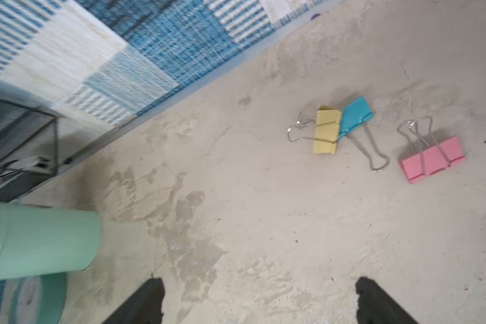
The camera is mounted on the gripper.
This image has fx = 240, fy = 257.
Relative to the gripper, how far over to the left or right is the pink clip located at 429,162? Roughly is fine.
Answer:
6 in to the right
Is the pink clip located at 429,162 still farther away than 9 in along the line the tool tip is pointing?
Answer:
No
